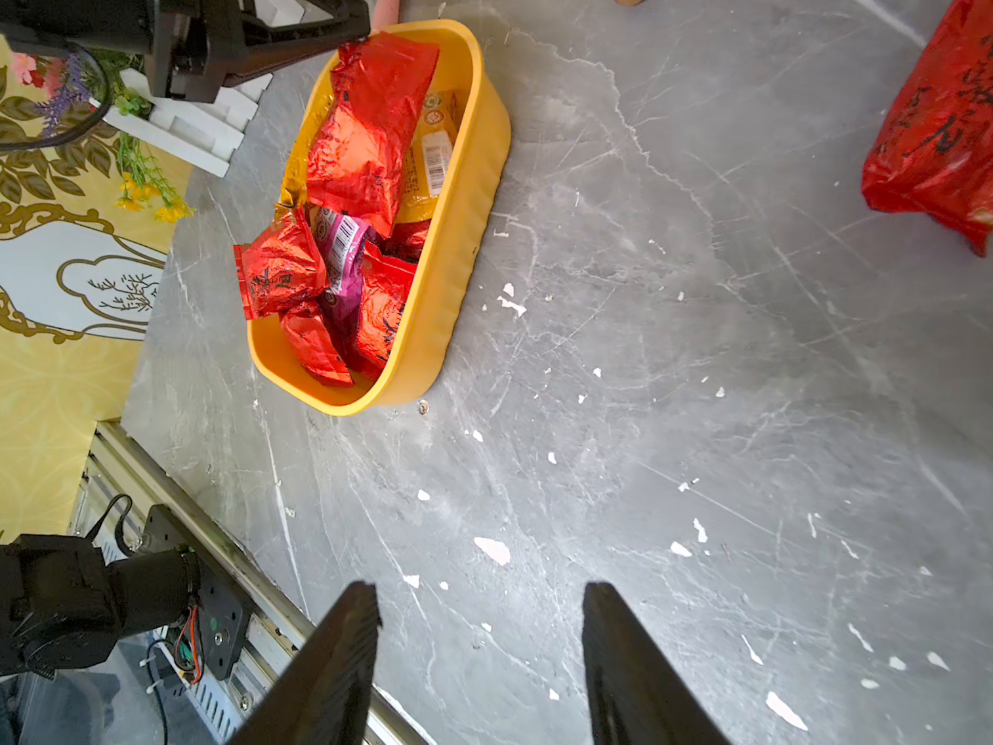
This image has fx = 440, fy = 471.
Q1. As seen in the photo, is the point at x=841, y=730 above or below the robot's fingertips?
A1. below

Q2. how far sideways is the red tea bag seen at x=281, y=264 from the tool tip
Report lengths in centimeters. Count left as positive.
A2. 13.1

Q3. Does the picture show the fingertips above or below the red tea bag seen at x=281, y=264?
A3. below

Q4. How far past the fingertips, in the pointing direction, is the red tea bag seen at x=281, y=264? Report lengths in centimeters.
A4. 22.9

